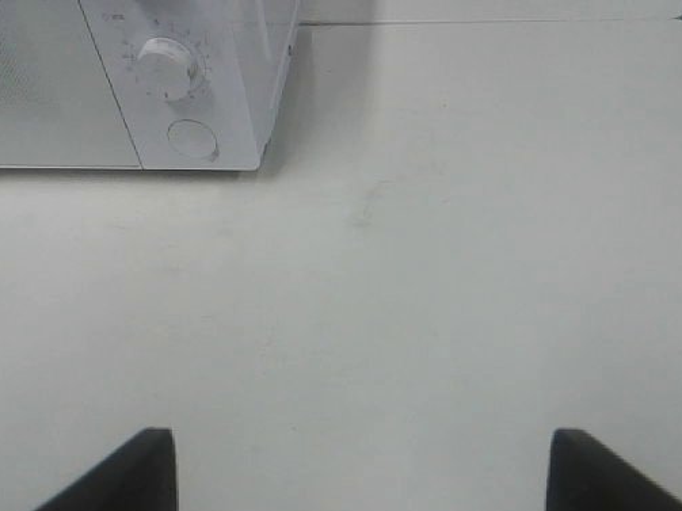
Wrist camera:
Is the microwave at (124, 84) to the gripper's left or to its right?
left
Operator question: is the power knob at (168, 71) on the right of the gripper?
No
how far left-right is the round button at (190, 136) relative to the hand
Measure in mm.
left by 119
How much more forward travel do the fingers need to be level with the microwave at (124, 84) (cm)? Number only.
39.4
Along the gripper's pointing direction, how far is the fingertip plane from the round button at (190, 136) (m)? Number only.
0.412
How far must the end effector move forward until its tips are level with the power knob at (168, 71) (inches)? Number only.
14.4
